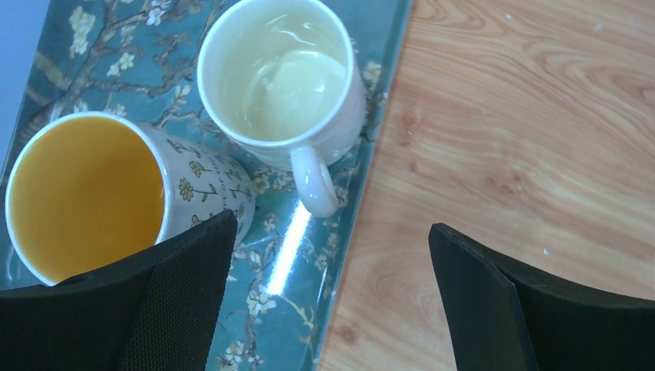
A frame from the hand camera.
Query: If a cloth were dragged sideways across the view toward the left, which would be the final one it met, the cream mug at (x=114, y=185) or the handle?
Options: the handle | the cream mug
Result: the cream mug
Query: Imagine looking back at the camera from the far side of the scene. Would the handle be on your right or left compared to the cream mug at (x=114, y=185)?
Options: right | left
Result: left
